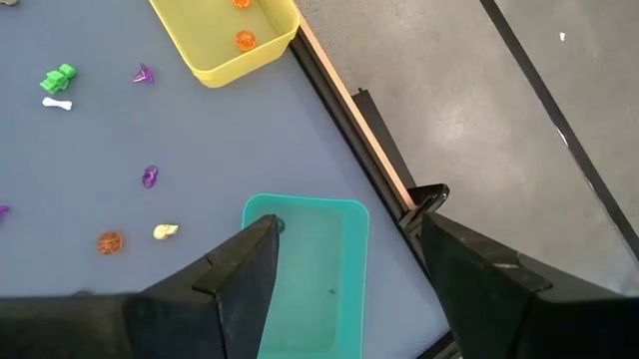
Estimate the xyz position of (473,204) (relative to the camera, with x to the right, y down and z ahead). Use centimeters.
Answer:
(66.6, 11.1, 138.2)

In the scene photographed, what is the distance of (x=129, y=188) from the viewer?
0.351 meters

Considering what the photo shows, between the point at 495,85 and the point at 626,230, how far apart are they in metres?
0.965

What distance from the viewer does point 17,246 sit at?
0.324 m

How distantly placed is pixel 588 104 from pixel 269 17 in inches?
71.71

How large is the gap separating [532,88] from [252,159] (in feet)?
5.285

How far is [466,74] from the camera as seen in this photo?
143.3 cm

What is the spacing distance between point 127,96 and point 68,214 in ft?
0.461

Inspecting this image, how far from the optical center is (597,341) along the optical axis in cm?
4.6

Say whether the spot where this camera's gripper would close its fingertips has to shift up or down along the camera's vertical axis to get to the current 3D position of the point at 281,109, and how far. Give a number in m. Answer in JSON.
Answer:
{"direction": "up", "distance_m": 0.103}

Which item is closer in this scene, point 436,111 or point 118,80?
point 118,80

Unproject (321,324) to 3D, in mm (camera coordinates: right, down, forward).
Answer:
(5, 170, 377)

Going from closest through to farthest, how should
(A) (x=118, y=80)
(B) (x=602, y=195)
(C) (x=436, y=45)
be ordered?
1. (A) (x=118, y=80)
2. (C) (x=436, y=45)
3. (B) (x=602, y=195)

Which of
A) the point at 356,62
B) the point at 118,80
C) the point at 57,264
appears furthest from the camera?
the point at 356,62

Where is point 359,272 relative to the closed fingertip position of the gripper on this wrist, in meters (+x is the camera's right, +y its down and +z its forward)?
(0.033, 0.079, 0.229)

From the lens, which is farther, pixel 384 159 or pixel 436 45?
pixel 436 45

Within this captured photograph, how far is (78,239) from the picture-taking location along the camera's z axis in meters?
0.336

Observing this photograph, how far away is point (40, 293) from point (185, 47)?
0.301m

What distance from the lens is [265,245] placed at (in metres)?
0.087

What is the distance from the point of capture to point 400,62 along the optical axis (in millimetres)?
1368

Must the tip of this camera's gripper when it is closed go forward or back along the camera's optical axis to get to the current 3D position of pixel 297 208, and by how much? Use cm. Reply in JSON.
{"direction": "forward", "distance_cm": 27.6}

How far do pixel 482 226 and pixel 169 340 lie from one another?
1534 mm

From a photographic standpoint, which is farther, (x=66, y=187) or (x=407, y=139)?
(x=407, y=139)

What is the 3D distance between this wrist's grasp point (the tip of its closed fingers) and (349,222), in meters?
0.274

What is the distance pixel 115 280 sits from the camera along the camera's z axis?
13.34 inches

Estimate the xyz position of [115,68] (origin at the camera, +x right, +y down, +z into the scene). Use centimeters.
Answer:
(-22.6, -12.4, 36.0)

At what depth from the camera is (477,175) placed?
4.589ft
